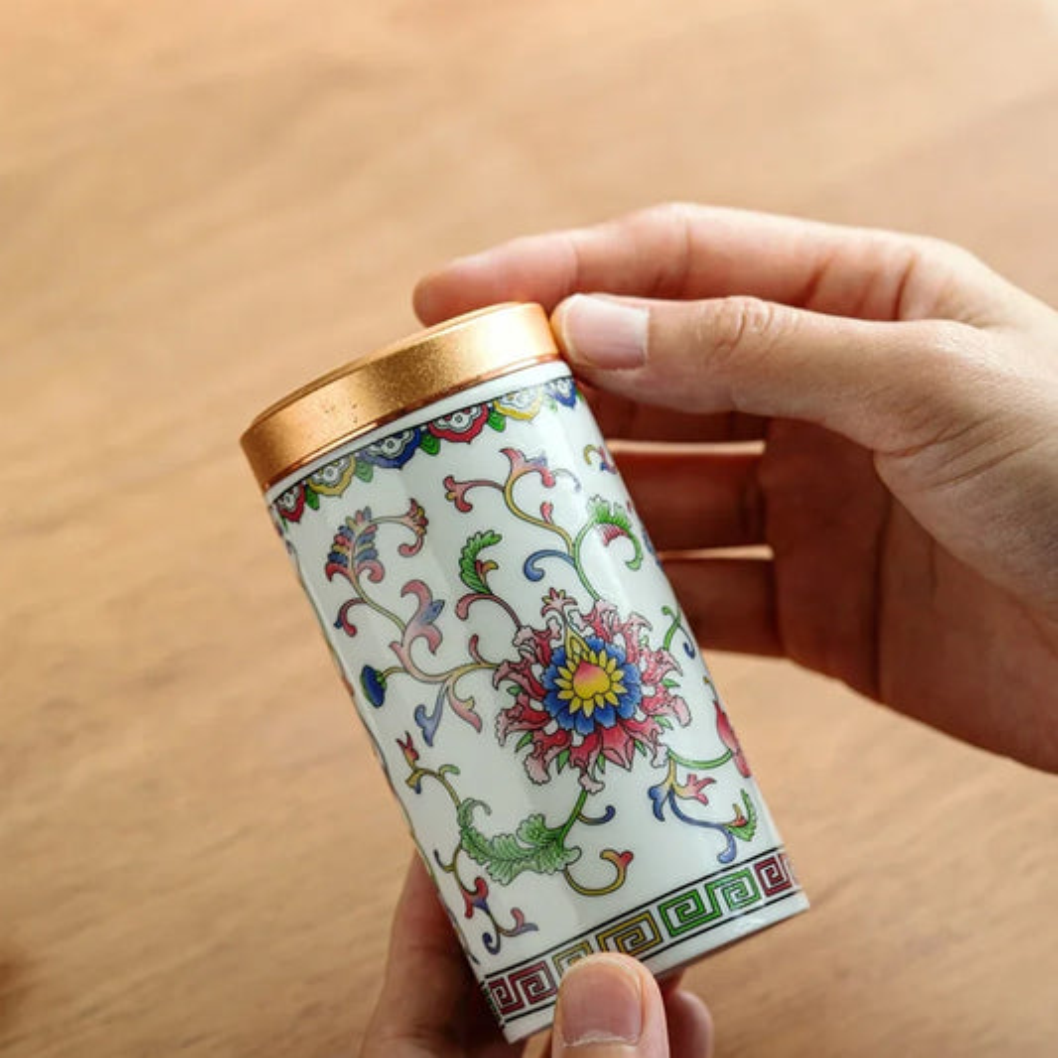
Q: How big is the gold lid along its longest side?
(1) 6.8cm (2) 4.5cm
A: (2) 4.5cm
Q: How long does the ceramic canister measure from end to end?
(1) 18.9cm (2) 9.4cm
A: (2) 9.4cm
Q: Width of the ceramic canister please.
(1) 10.1cm (2) 4.6cm
A: (2) 4.6cm
Q: How far is the ceramic canister at column 517, row 661 located from the gold lid at column 394, row 386?
(1) 1.9cm (2) 9.0cm (3) 4.1cm
A: (3) 4.1cm
Q: Tell me the distance from the viewpoint to the ceramic canister.
(1) 19.3cm (2) 29.6cm
A: (2) 29.6cm
